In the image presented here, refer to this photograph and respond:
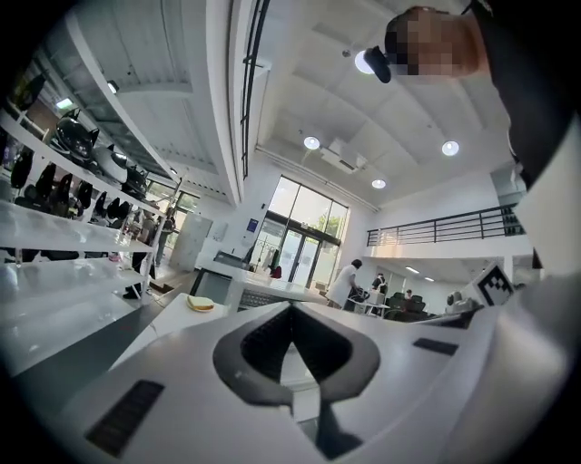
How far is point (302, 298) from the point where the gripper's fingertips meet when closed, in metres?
0.514

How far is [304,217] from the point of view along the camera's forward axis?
17.697 ft

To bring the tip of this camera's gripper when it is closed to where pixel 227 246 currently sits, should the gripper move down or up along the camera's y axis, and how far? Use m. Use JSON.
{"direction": "down", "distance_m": 0.330}

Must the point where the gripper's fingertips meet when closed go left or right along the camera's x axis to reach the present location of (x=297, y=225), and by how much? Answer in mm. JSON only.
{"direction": "right", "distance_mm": 325}

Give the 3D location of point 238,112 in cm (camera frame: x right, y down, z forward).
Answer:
(-70.6, -172.7, 148.0)

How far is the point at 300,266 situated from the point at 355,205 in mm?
3701

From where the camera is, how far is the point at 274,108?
3429mm

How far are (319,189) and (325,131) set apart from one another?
230.2 centimetres

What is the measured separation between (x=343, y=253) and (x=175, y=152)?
21.055 feet

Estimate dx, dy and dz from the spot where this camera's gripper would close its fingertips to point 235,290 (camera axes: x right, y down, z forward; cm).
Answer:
(-20.2, 14.9, 35.5)

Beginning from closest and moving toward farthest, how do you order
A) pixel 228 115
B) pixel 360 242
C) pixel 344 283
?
pixel 228 115 < pixel 344 283 < pixel 360 242

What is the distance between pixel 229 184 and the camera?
9.771ft

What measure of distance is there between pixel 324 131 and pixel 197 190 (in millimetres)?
4828

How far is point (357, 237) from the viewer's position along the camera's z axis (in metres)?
5.604

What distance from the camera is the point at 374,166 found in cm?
444.7

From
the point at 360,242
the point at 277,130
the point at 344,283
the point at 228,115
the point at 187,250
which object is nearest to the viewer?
the point at 228,115

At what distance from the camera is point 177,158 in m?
2.573

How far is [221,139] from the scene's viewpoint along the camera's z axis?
1.631 meters

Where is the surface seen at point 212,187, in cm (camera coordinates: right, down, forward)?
(-251.7, -160.9, 409.2)

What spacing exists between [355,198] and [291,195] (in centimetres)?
277.8

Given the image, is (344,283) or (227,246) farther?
(227,246)

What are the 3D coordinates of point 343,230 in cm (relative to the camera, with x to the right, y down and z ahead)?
(234.7, -20.0, 562.4)

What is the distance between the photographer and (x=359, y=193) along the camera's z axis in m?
5.576

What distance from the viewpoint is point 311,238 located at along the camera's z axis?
542.8 centimetres

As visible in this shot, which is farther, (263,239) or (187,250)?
(263,239)

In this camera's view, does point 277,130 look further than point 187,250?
Yes

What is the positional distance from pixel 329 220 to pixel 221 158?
4690 mm
